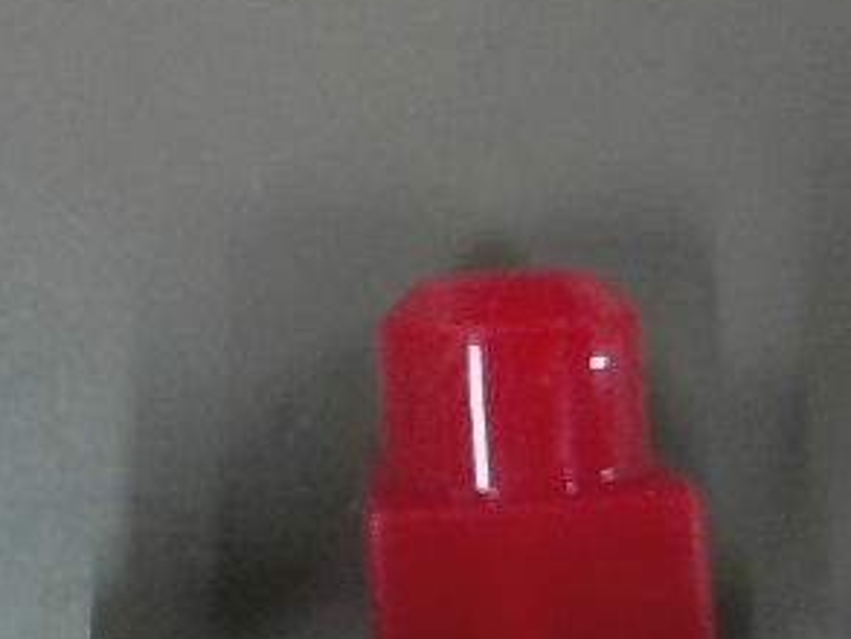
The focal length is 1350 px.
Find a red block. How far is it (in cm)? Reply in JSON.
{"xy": [538, 570], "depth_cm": 12.4}
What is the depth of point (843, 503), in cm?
15.4
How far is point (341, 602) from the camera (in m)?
0.16
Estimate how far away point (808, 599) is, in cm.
15.5
